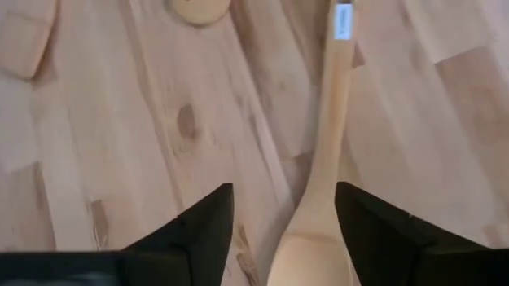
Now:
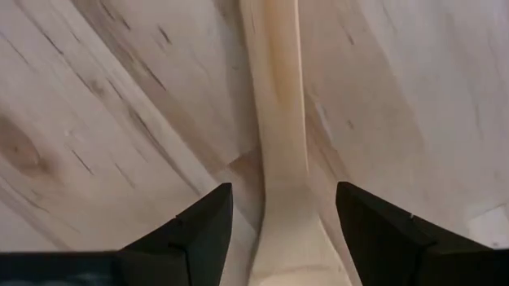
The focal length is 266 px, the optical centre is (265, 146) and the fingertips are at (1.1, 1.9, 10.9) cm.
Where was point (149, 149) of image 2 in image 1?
[252, 140]
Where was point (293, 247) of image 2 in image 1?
[316, 222]
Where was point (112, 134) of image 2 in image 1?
[236, 127]
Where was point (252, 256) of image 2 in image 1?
[287, 223]
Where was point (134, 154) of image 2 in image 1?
[243, 141]
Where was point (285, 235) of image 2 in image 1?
[312, 212]
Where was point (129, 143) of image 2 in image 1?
[243, 134]
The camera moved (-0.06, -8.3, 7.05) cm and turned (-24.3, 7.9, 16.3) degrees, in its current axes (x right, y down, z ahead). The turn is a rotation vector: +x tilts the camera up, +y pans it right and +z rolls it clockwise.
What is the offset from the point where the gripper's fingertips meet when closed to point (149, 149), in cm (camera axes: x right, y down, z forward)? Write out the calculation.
Same point in image 1: (252, 140)
Lens distortion: small
Corrected for the turn = (252, 140) rotated by (24.3, -7.9, -16.3) degrees = (193, 29)
Parallax in y = 29 - 149 = -120 px
Pixels from centre = 29 - 146 = -117 px
Depth = (focal length * move down - pixels from centre * move ahead) / parallax = (266 * (-8.3) - (-117) * 7.05) / (-120) = (-2207.8 - (-824.85)) / (-120) = -1382.95 / (-120) = 11.5 cm
Right of the camera = (x - centre x) * depth / focal length = (149 - 265) * 11.5 / 266 = -5.0 cm
Down from the camera = (y - centre y) * depth / focal length = (149 - 146) * 11.5 / 266 = 0.1 cm
Offset = (right, down, depth) - fingertips = (-5.0, 0.1, 11.5) - (1.1, 1.9, 10.9) = (-6.1, -1.8, 0.6) cm
Between the fingers? no
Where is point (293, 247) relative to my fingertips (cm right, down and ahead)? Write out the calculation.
Same point in image 1: (316, 222)
Lens distortion: small
Corrected for the turn = (316, 222) rotated by (24.3, -7.9, -16.3) degrees = (281, 96)
Parallax in y = 96 - 247 = -151 px
Pixels from centre = 96 - 146 = -50 px
Depth = (focal length * move down - pixels from centre * move ahead) / parallax = (266 * (-8.3) - (-50) * 7.05) / (-151) = (-2207.8 - (-352.5)) / (-151) = -1855.3 / (-151) = 12.3 cm
Right of the camera = (x - centre x) * depth / focal length = (293 - 265) * 12.3 / 266 = 1.3 cm
Down from the camera = (y - centre y) * depth / focal length = (247 - 146) * 12.3 / 266 = 4.7 cm
Offset = (right, down, depth) - fingertips = (1.3, 4.7, 12.3) - (1.1, 1.9, 10.9) = (0.2, 2.8, 1.4) cm
Between the fingers? no
